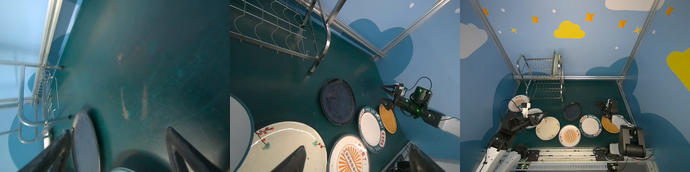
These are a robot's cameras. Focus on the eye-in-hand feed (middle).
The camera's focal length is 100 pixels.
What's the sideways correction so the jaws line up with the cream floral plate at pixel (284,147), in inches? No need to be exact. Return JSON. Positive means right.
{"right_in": -7}
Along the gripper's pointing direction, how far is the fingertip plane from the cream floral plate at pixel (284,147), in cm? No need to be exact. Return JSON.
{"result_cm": 10}
